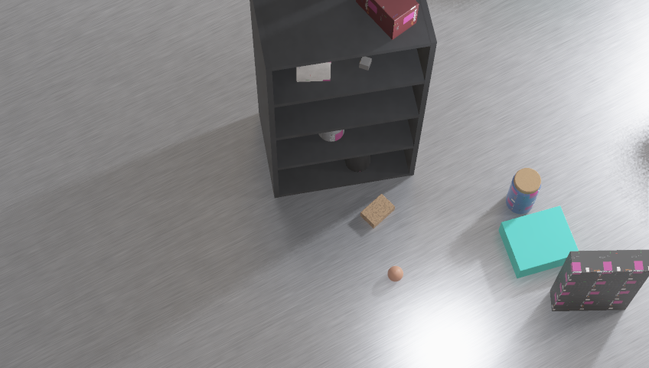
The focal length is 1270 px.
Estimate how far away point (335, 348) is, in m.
3.137
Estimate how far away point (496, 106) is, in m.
3.414
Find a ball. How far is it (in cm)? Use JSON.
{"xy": [395, 274], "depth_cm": 317.6}
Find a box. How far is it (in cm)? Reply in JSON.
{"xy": [599, 280], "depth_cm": 297.6}
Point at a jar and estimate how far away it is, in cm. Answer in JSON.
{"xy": [523, 191], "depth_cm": 316.2}
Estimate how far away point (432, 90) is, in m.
3.432
